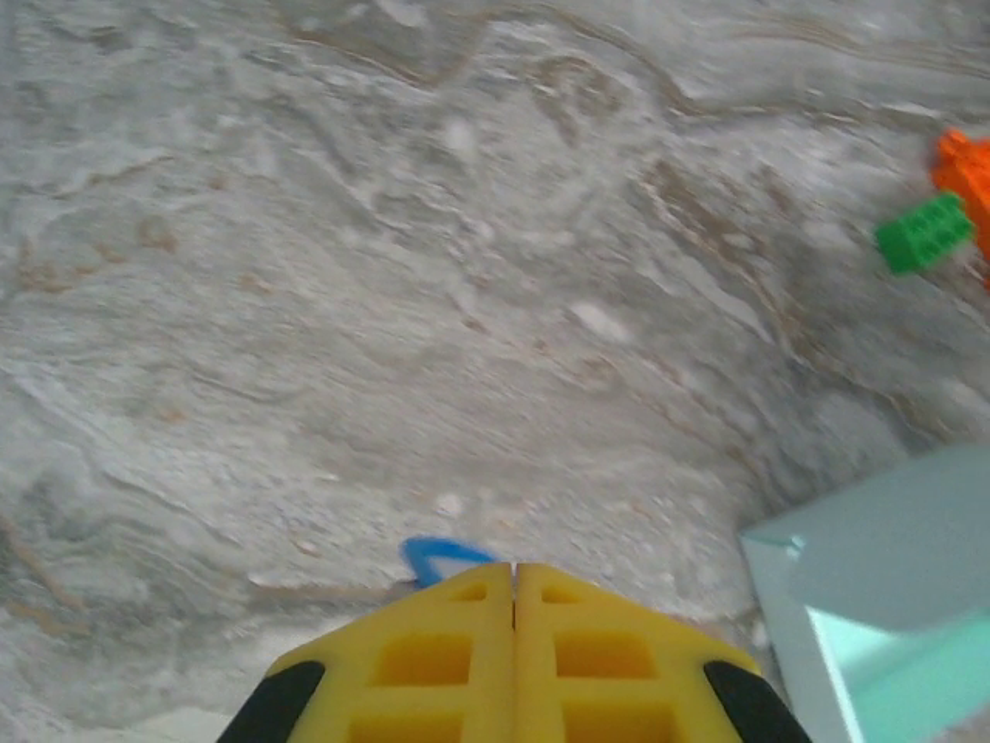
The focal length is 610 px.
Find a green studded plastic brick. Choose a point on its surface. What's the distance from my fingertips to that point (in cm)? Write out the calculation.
Where the fingertips would meet: pixel (511, 601), depth ≈ 9.3 cm
Green studded plastic brick: pixel (916, 240), depth ≈ 34.1 cm
Forward = object depth - fingertip depth = 34.1 - 9.3 = 24.8 cm
Right of the fingertips ≈ 23.3 cm
Down from the fingertips ≈ -11.0 cm
Total distance = sqrt(forward^2 + right^2 + down^2) = sqrt(24.8^2 + 23.3^2 + (-11.0)^2) = 35.8 cm
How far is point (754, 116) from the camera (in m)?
0.34
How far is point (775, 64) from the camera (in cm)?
35.2
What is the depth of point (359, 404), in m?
0.26
